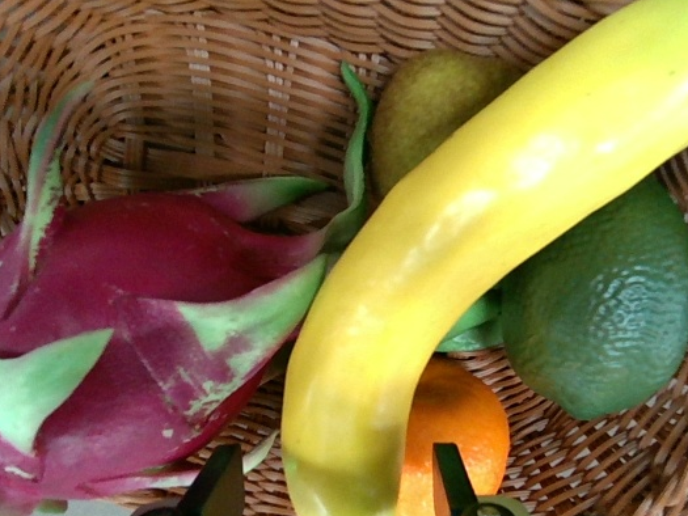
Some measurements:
1. How far is point column 678, row 459 from where the picture was taken? Roughly is fine. Reply in plain English.
Depth: 167 mm.
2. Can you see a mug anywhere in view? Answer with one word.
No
3. How far off is the brown wicker basket at column 210, row 42 from whoever took this picture? Roughly is fine. Reply in plain English.
Maybe 219 mm.
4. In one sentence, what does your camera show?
A wicker basket holds a pink dragon fruit with green-tipped scales, a long curved yellow banana, an orange citrus fruit, a dark green fruit and a brownish-green round fruit, with two dark gripper fingertips at the bottom edge.
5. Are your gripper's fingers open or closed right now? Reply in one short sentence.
My gripper's fingers are open.
